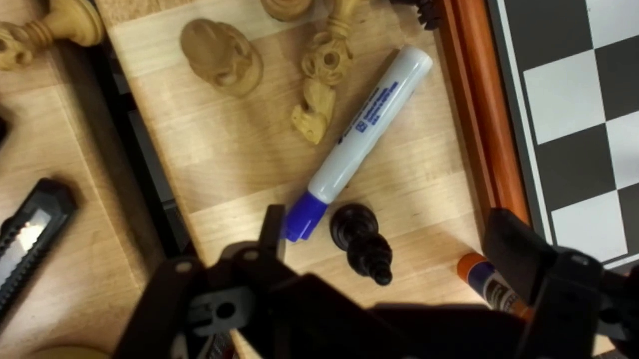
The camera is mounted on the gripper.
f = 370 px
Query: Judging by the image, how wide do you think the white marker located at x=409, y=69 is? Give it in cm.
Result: 1.7 centimeters
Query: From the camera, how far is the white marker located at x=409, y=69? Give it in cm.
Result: 18.3 centimeters
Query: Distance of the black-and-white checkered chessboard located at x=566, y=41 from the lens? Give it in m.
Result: 0.188 meters
